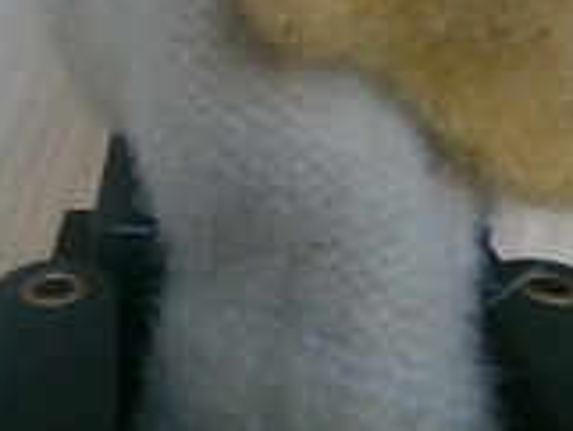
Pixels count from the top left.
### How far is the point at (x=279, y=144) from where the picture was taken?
0.067 metres

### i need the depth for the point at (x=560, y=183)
0.071 metres

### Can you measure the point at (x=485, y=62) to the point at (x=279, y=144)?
0.019 metres

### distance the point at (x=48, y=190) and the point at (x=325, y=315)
0.095 metres

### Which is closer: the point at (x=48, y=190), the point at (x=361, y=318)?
the point at (x=361, y=318)

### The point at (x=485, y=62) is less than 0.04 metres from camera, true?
no

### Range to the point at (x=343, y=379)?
0.066 metres

